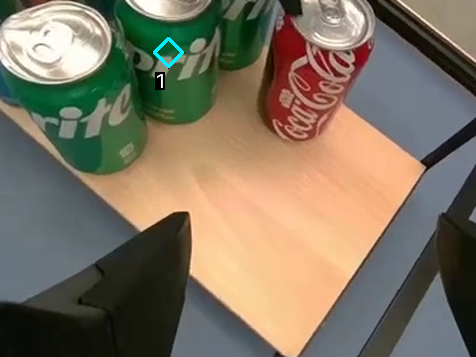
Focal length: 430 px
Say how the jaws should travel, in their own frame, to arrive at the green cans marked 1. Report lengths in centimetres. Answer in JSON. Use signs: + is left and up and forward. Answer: {"left_cm": 7.8, "up_cm": 2.6, "forward_cm": 17.0}
